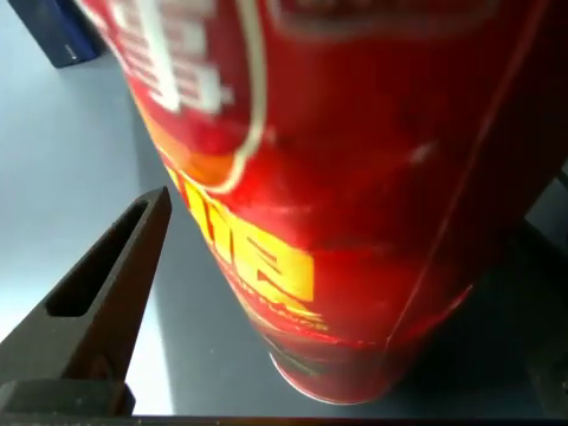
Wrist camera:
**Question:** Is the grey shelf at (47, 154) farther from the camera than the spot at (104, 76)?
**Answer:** No

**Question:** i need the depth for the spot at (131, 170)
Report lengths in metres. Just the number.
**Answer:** 0.262

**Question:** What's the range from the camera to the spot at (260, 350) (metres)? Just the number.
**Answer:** 0.189

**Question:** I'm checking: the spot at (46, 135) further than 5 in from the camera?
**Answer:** Yes

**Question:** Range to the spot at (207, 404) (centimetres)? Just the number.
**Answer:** 17.9

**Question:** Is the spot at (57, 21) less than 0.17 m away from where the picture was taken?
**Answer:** No

